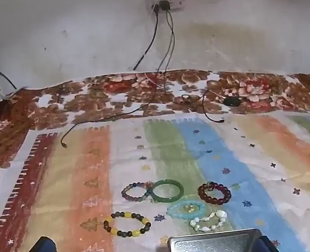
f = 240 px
Prompt: Depth-wise, which is further back, the floral bedspread seen at <111, 92> or the striped cloth seen at <80, 212>?
Response: I'd go with the floral bedspread.

Prompt: How far do you reckon the floral bedspread seen at <111, 92> is from the striped cloth seen at <80, 212>? No need to be exact.
Response: I get 74 centimetres.

Prompt: Is point <15, 145> nearer to the camera than point <59, 193>, or the other way round?
Response: That's point <59, 193>.

Prompt: depth from camera for point <221, 108>
No need to be exact.
Response: Somewhere near 97 centimetres.

Prompt: I'm trying to figure out if point <17, 209> or point <83, 174> is closer to the camera. Which?
Response: Closer: point <17, 209>

